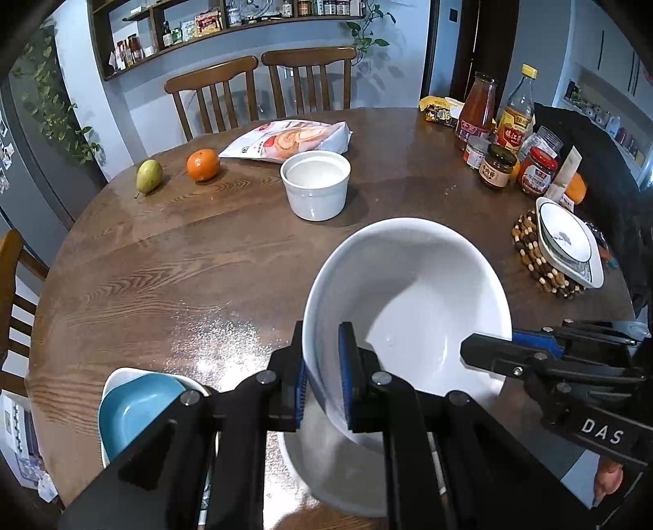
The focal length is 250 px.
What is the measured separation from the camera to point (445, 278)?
14.3 cm

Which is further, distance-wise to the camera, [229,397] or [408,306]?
[408,306]

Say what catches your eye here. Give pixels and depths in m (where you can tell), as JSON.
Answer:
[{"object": "snack bag", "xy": [290, 141], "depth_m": 0.356}, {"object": "blue bowl", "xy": [135, 408], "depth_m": 0.163}, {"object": "patterned plate", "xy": [567, 245]}, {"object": "small white ramekin", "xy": [315, 184]}, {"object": "round wooden table", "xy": [163, 265], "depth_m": 0.286}, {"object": "pear", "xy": [149, 175], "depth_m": 0.359}]

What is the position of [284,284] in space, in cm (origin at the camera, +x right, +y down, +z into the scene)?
(-4.7, 1.9, 26.7)

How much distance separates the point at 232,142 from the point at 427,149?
417mm

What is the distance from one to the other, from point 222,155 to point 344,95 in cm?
92.3

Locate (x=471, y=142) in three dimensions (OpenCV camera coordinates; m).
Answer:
(0.274, -0.240, 0.378)

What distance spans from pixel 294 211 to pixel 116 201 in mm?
433

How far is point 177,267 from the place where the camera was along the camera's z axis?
0.929 feet

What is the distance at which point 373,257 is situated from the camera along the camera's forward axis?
5.34 inches

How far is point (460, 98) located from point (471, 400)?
3821mm

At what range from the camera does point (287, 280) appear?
27.0 cm

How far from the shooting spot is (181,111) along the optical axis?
0.84m

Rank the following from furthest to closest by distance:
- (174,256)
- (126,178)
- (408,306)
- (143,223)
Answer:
(126,178) → (143,223) → (174,256) → (408,306)

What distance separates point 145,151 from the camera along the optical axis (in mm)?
1087

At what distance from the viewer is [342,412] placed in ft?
0.28

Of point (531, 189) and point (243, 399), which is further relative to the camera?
point (531, 189)

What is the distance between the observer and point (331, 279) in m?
0.12
